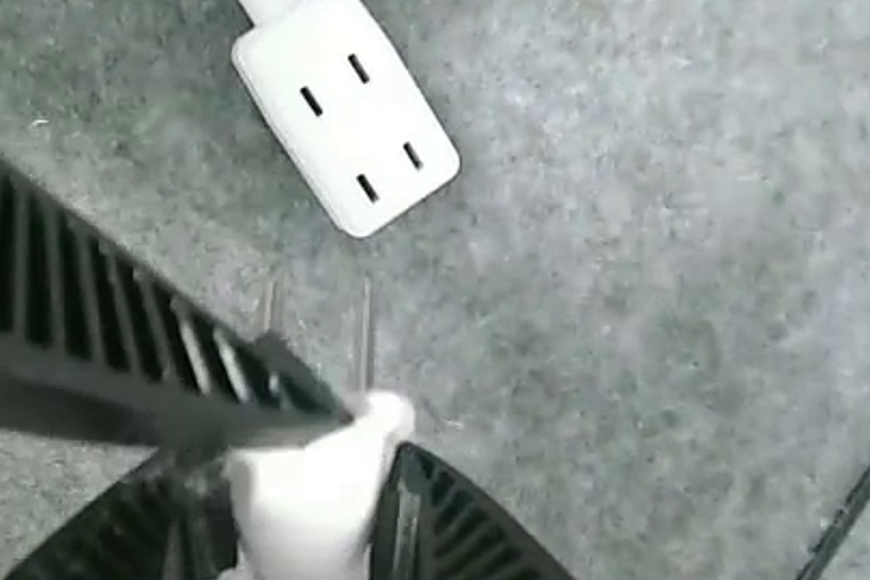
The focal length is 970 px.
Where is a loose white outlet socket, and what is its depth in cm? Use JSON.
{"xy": [353, 106], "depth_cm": 21.7}
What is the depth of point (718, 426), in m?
0.264
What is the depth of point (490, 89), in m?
0.243
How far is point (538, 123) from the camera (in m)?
0.245
